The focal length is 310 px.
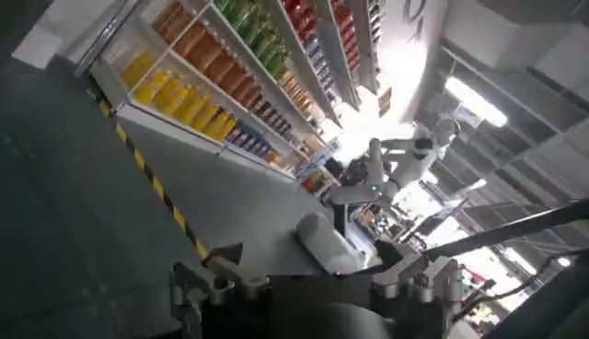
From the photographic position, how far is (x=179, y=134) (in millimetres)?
2002

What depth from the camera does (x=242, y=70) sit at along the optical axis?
6.553ft

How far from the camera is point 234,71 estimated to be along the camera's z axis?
1970 mm

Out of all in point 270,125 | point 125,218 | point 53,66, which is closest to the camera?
point 125,218

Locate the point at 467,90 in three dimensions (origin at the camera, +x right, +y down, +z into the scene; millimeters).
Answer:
(2744, -1368, 4888)

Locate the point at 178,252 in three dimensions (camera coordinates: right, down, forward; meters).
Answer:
(-0.432, 0.277, 1.090)

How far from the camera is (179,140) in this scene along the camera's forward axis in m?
2.03

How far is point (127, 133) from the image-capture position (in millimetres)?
1478

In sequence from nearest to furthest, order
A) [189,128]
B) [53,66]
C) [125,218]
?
[125,218] < [53,66] < [189,128]

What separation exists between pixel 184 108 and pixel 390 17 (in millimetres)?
2699

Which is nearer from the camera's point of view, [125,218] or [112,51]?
[125,218]

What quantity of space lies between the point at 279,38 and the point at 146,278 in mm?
1803

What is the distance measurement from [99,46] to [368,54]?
7.637 ft

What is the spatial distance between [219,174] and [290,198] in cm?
161.9

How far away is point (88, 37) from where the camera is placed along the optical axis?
1509 mm

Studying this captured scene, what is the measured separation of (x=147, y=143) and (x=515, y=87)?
16.187 ft

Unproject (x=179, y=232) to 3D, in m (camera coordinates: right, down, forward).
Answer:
(-0.470, 0.224, 1.197)

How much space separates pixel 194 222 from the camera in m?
1.36

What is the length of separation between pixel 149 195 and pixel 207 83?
992mm

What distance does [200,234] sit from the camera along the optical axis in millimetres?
1314

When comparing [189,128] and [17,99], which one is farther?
[189,128]

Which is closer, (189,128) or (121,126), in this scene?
(121,126)

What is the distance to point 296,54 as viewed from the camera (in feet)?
7.68
